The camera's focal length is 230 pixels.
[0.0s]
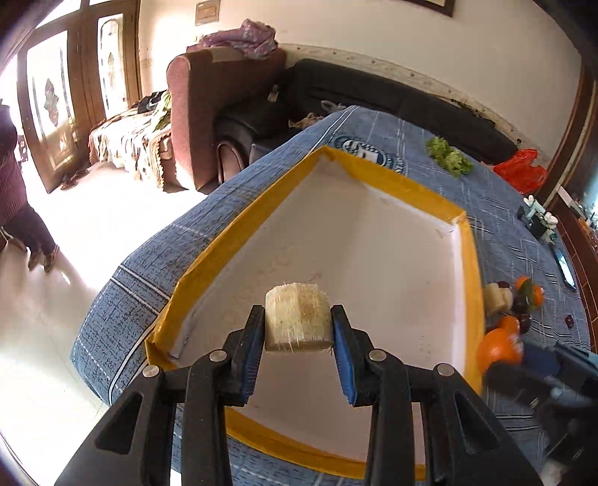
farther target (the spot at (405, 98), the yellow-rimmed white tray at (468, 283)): spot at (405, 98)
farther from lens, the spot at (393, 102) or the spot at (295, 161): spot at (393, 102)
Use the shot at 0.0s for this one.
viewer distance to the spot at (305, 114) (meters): 1.36
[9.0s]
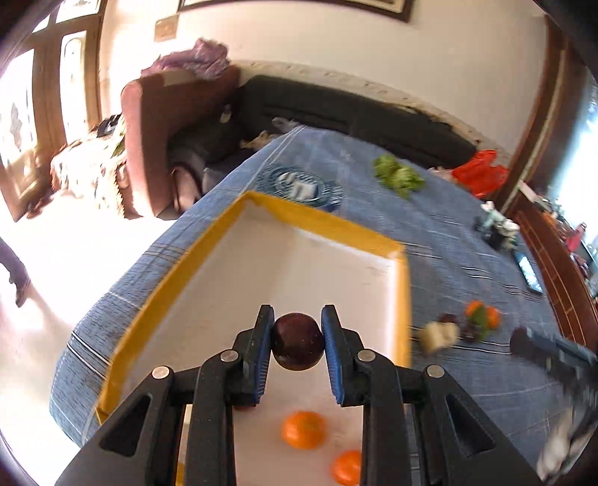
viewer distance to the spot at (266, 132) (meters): 1.35
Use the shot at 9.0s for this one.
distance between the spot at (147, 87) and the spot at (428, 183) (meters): 1.24
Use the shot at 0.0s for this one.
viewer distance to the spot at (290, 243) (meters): 0.22
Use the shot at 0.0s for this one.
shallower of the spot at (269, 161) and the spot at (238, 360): spot at (238, 360)
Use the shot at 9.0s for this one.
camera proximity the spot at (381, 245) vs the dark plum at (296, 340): dark plum at (296, 340)
